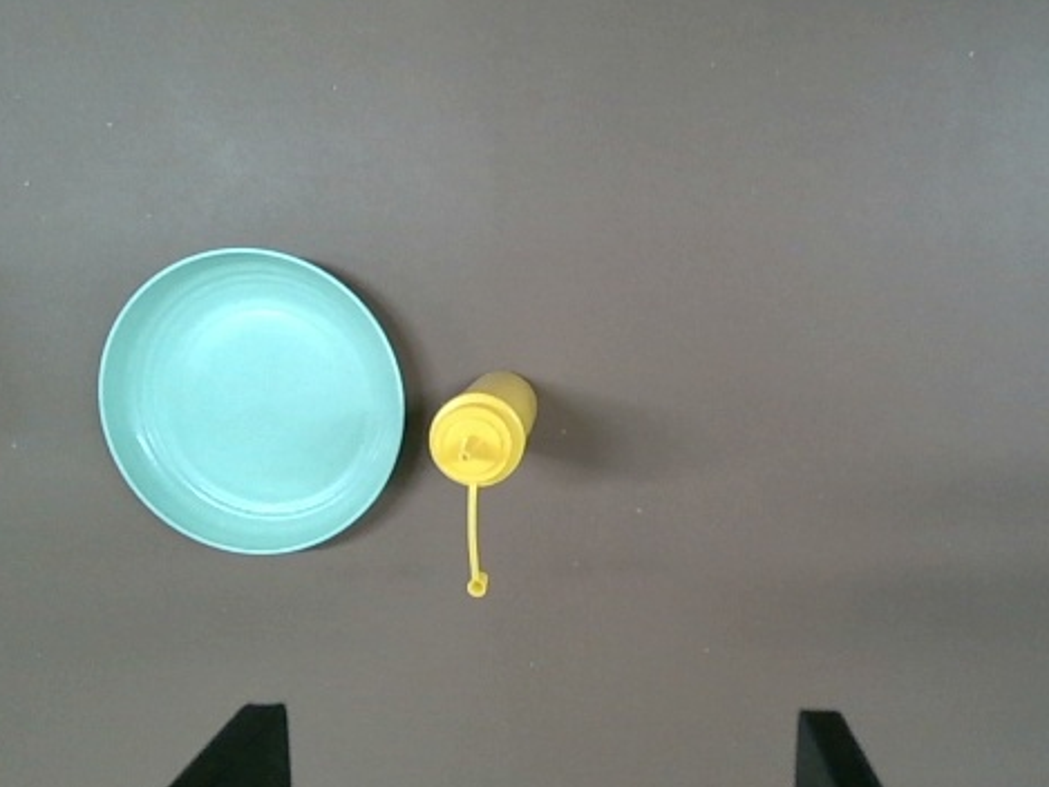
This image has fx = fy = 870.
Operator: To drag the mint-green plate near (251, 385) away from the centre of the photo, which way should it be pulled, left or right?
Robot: left
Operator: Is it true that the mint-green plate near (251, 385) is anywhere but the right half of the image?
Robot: yes
